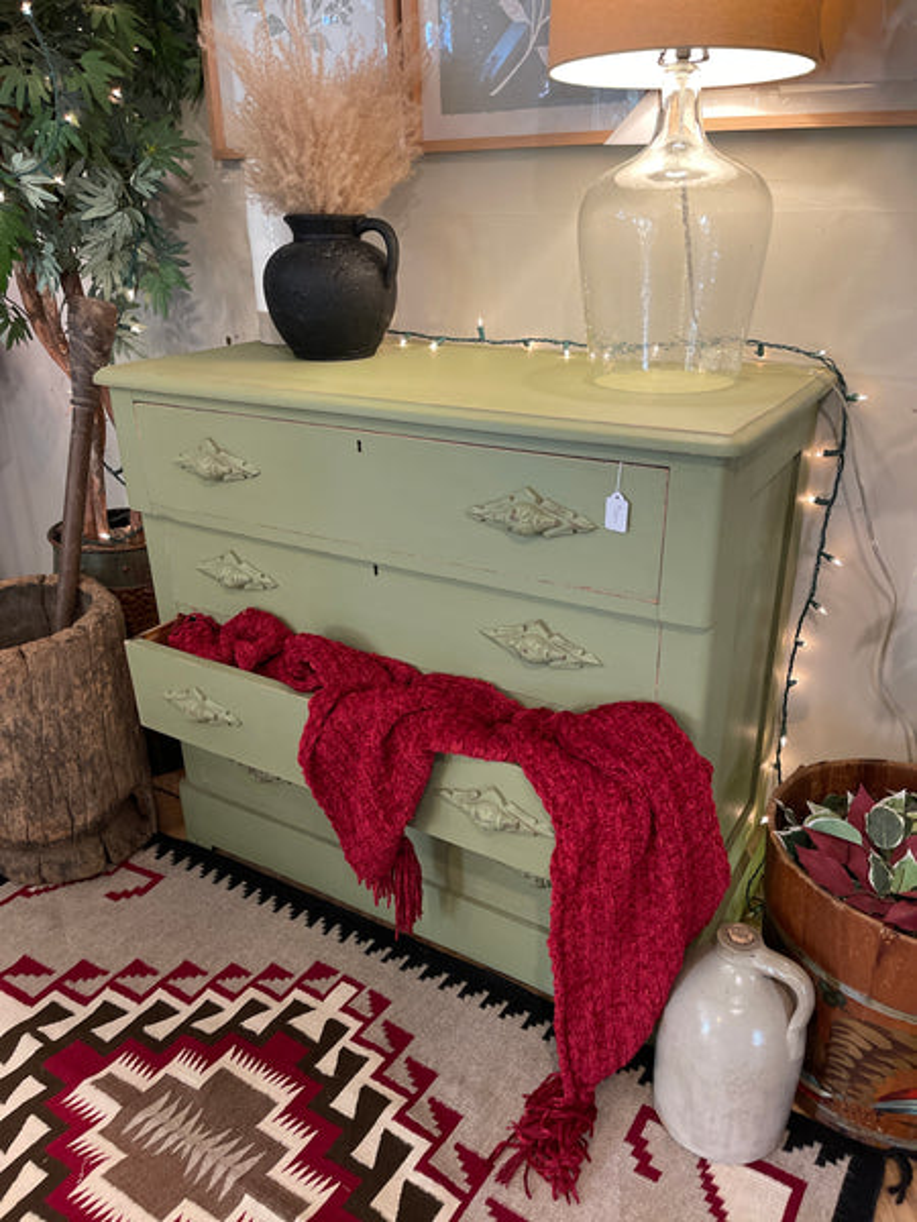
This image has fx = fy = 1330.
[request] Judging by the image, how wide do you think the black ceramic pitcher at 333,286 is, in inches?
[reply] 8.4in.
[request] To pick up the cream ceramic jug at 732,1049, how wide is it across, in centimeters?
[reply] 18.6cm.
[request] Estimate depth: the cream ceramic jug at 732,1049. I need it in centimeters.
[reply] 167.5cm.
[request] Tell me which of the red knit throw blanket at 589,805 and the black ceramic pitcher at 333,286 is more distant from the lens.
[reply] The black ceramic pitcher.
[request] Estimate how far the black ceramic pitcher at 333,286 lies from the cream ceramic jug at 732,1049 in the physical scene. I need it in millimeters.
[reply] 1194mm.
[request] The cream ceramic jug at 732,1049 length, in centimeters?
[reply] 29.9cm.
